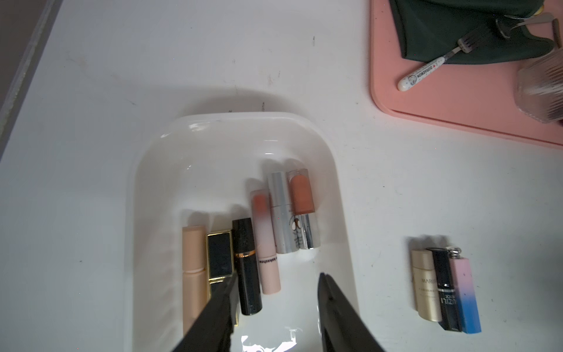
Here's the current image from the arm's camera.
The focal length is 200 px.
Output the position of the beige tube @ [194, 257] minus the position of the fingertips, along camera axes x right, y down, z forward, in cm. [-7.4, 2.1, 8.1]
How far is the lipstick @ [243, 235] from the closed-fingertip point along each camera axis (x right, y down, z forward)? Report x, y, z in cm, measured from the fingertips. [-3.3, 0.5, 9.0]
